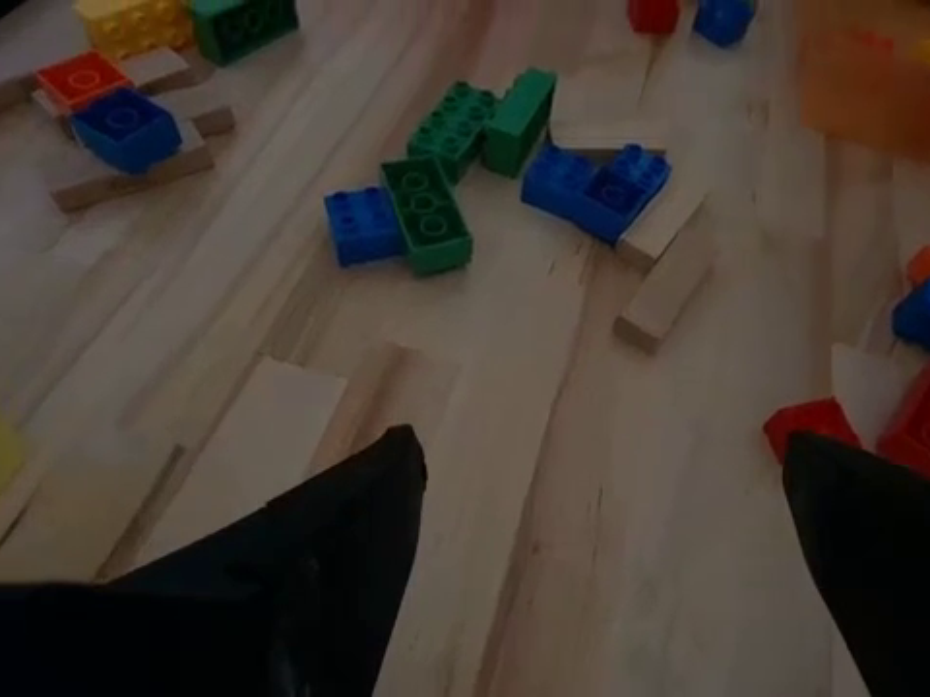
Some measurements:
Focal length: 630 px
Horizontal move in the image needed to bring the small blue block at pixel [123, 126] to the tan wooden block at pixel [644, 322]: right.
For the tan wooden block at pixel [644, 322] versus the small blue block at pixel [123, 126] in the camera frame, the vertical direction is down.
